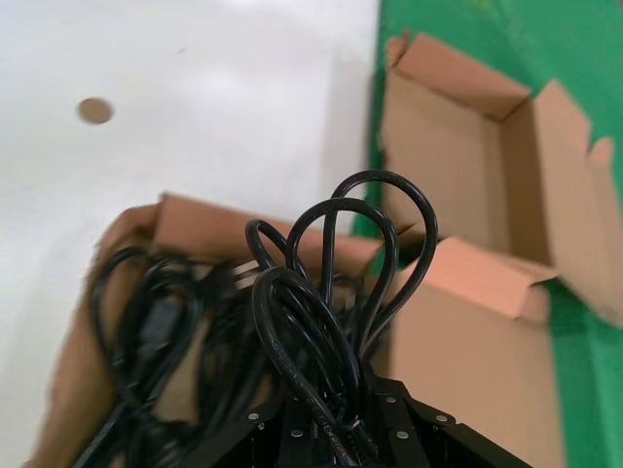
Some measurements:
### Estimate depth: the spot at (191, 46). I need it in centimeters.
38.4

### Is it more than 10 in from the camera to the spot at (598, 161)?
yes

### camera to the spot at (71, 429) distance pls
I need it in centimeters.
22.9

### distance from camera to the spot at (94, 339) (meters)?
0.242

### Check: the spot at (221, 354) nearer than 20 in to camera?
yes

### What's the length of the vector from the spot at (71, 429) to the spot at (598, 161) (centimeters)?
71.4

